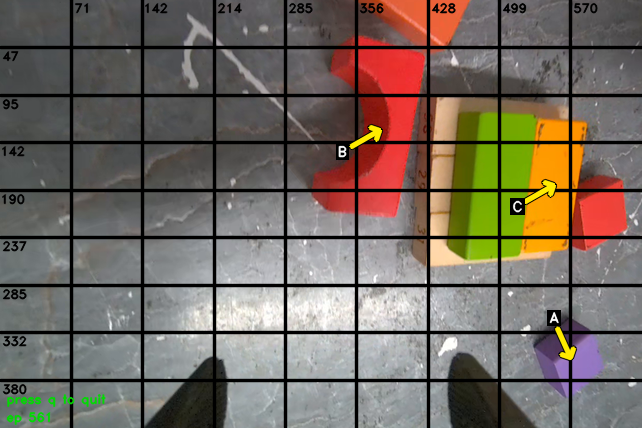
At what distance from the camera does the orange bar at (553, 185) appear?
Approx. 16.2 cm

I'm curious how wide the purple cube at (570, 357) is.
Approx. 3.6 cm

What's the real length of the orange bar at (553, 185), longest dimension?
Approx. 5.8 cm

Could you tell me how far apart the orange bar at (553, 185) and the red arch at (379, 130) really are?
Approx. 8.9 cm

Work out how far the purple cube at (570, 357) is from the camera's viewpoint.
Approx. 20.0 cm

